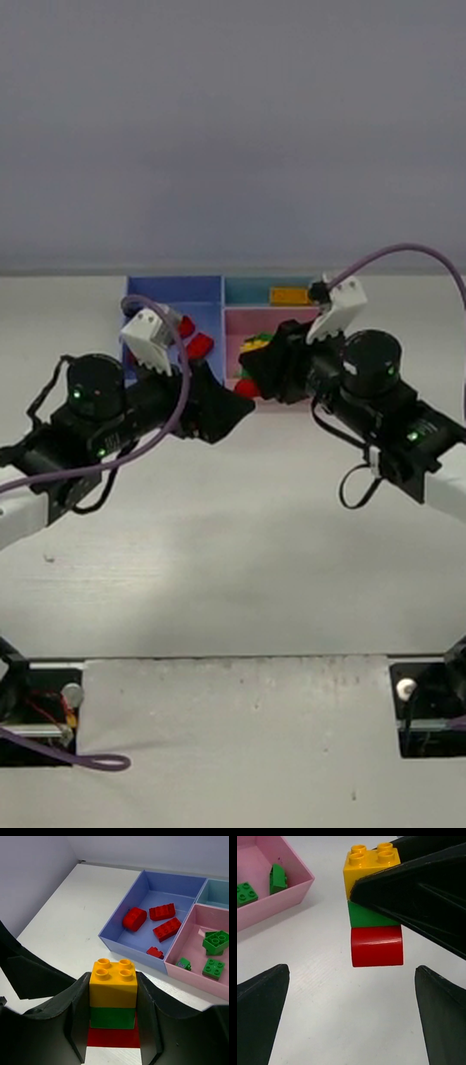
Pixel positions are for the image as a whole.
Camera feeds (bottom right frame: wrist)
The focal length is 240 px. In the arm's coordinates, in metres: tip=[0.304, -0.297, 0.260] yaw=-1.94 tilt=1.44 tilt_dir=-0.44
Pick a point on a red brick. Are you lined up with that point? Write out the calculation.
Red brick: at (377, 946)
Spot straight below the gripper: (350, 969)
Gap right in the image ≈ 0.007 m
Gap up in the image ≈ 0.008 m
Image right, in the arm's axes = (cos(yaw), sin(yaw)) = (cos(-1.94), sin(-1.94)) = (-0.361, -0.933)
Image up, in the arm's axes = (-sin(yaw), cos(yaw)) = (0.933, -0.361)
Move = gap right × image right + gap up × image up = 0.007 × (-0.361, -0.933) + 0.008 × (0.933, -0.361) = (0.005, -0.009) m
New position = tip + move = (0.304, -0.297) + (0.005, -0.009) = (0.309, -0.306) m
Distance to move = √(0.005² + (-0.009)²) = 0.010 m
Lined up (within 0.02 m)? 0.010 < 0.02, so yes
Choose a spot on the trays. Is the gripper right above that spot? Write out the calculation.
Trays: at (256, 911)
Spot straight below the gripper: (350, 969)
Gap right in the image ≈ -0.061 m
Gap up in the image ≈ 0.152 m
Image right, in the arm's axes = (cos(yaw), sin(yaw)) = (cos(-1.94), sin(-1.94)) = (-0.361, -0.933)
Image up, in the arm's axes = (-sin(yaw), cos(yaw)) = (0.933, -0.361)
Move = gap right × image right + gap up × image up = -0.061 × (-0.361, -0.933) + 0.152 × (0.933, -0.361) = (0.164, 0.002) m
New position = tip + move = (0.304, -0.297) + (0.164, 0.002) = (0.468, -0.295) m
Distance to move = √(0.164² + 0.002²) = 0.164 m
Lined up (within 0.02 m)? 0.164 ≥ 0.02, so no
